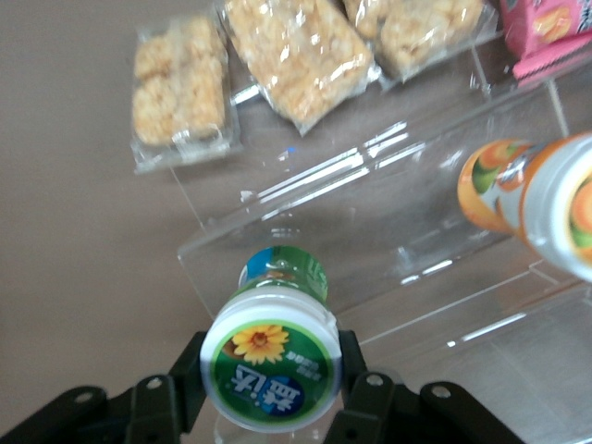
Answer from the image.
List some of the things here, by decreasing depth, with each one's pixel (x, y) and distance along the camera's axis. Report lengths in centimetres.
1. clear plastic tray: [427, 294]; 30.5 cm
2. pink snack packet: [530, 26]; 20.8 cm
3. orange and white bottle: [540, 194]; 13.0 cm

